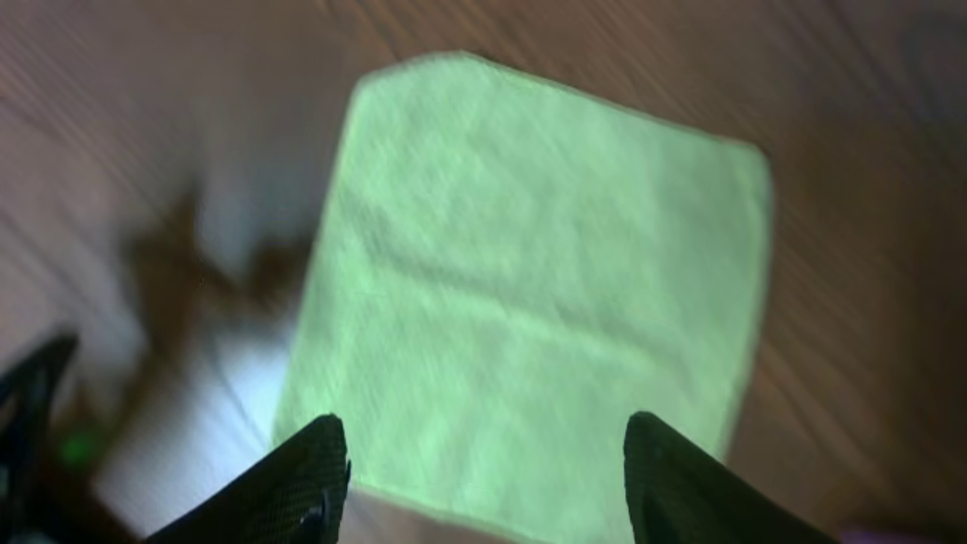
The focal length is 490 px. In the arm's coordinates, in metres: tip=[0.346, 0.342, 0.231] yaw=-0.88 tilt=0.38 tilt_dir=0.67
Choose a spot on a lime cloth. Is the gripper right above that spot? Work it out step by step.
Lime cloth: at (532, 302)
Where the gripper would land: (478, 305)
Offset right in the image ~ 0.037 m
Offset up in the image ~ 0.002 m
Image right, in the arm's axes = (cos(yaw), sin(yaw)) = (cos(-0.88), sin(-0.88)) = (0.637, -0.771)
Image up, in the arm's axes = (-sin(yaw), cos(yaw)) = (0.771, 0.637)
Move = offset right * image right + offset up * image up = 0.037 * (0.637, -0.771) + 0.002 * (0.771, 0.637) = (0.025, -0.027) m
Goal = tip + move = (0.346, 0.342) + (0.025, -0.027) = (0.371, 0.315) m
Length of the move = sqrt(0.025**2 + (-0.027)**2) = 0.037 m
Lined up (within 0.02 m)? 0.037 >= 0.02, so no
